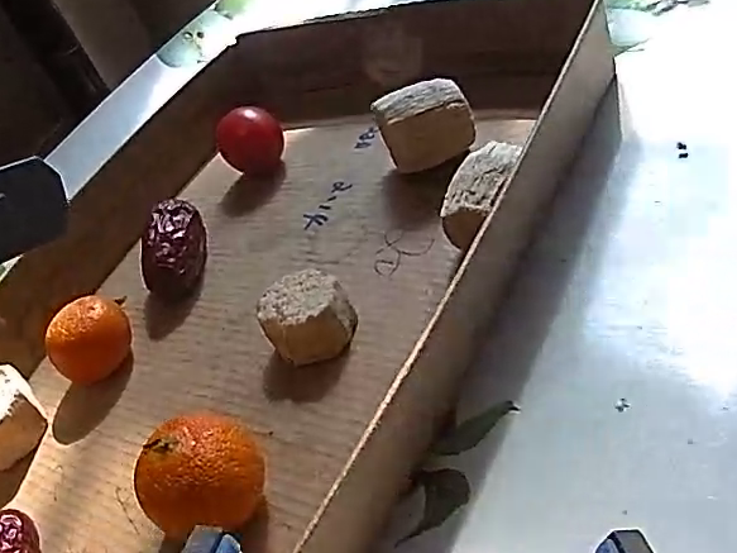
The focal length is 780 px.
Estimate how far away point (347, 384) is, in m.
0.231
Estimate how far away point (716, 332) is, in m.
0.198
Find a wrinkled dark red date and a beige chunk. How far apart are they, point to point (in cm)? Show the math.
Wrinkled dark red date: pixel (175, 236), depth ≈ 28.6 cm
Beige chunk: pixel (427, 120), depth ≈ 26.8 cm
Gap in the image plane ≈ 10.4 cm
Depth gap = 28.6 - 26.8 = 1.8 cm
Total distance = √(gap in the image plane² + depth gap²) = √(10.4² + 1.8²) = 10.6 cm
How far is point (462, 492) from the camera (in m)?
0.194
